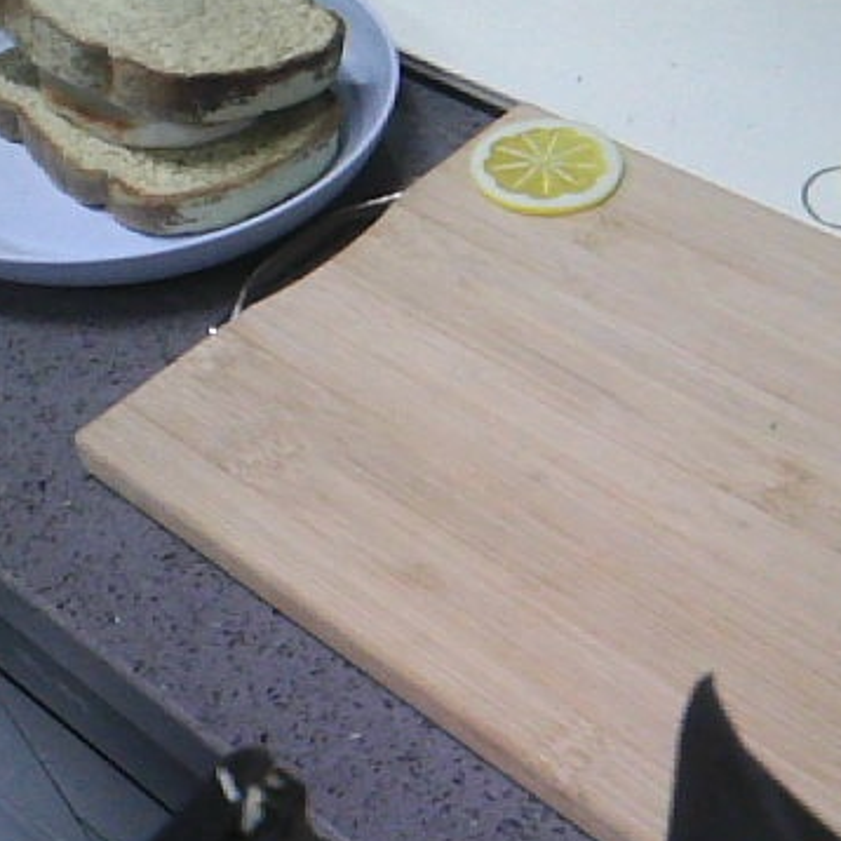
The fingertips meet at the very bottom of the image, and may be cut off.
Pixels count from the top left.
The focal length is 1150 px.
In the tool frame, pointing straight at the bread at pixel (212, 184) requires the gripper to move up.
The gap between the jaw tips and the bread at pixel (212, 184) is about 36.5 cm.
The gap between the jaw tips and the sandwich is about 36.2 cm.
